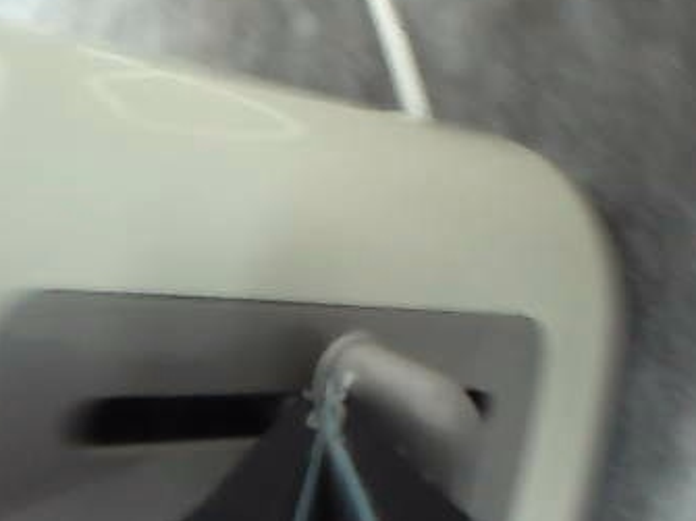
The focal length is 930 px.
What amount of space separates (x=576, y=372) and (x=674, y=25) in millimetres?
88

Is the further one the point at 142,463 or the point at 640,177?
the point at 640,177

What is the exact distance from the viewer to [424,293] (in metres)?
0.17

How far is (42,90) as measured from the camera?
13.3cm

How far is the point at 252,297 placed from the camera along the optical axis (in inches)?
5.60

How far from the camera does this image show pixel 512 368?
0.18m

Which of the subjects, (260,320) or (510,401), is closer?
(260,320)

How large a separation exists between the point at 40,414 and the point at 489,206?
0.316 ft

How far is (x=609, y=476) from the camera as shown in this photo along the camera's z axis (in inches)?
8.88

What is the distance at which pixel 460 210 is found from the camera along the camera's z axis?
6.98 inches

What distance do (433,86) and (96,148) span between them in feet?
0.54

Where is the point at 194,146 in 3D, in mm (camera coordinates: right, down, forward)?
(-24, -18, 144)

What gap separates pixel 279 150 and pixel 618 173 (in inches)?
4.23

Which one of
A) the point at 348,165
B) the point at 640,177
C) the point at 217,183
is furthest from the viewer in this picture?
the point at 640,177

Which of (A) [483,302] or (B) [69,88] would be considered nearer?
(B) [69,88]

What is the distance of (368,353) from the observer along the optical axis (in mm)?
153

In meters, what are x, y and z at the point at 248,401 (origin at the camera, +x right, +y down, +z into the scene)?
(-0.015, 0.022, 0.145)

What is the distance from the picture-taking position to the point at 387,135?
178mm

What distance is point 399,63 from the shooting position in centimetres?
29.3

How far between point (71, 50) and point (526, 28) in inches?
5.70

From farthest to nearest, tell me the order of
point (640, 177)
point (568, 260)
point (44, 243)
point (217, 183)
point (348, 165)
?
1. point (640, 177)
2. point (568, 260)
3. point (348, 165)
4. point (217, 183)
5. point (44, 243)

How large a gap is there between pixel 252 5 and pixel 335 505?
28.5cm

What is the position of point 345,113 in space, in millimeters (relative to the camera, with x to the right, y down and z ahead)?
(0, -29, 180)
